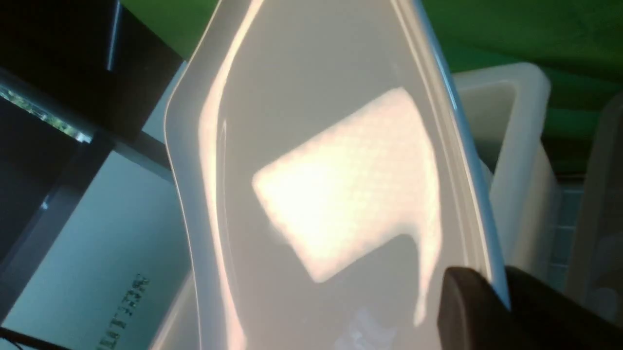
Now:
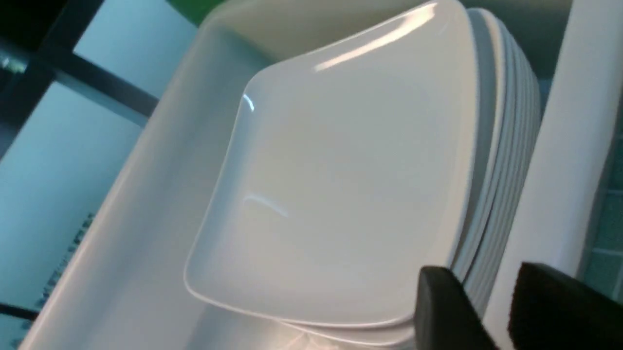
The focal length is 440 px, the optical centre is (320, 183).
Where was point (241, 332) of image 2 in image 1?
out of view
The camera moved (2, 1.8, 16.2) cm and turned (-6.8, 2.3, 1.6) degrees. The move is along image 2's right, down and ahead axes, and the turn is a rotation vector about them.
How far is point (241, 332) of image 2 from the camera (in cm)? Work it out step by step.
In image 1: out of view, so can't triangulate
Estimated depth ≈ 43.1 cm
